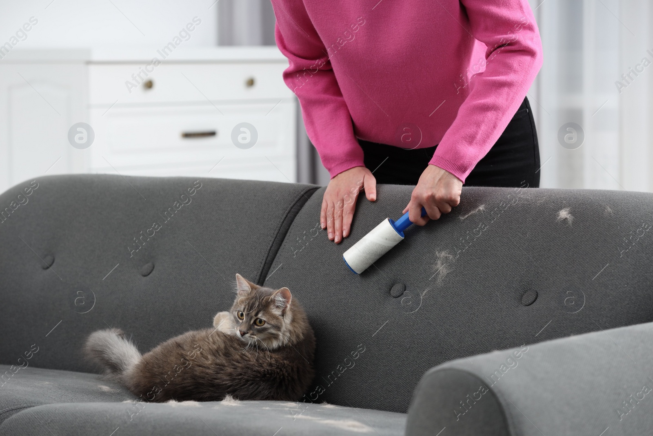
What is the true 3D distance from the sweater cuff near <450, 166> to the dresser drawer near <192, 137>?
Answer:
Best guess: 1.92 m.
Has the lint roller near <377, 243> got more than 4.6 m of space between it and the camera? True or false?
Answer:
False
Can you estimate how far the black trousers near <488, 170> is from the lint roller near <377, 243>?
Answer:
Close to 0.32 m.
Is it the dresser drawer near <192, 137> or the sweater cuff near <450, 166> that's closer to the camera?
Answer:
the sweater cuff
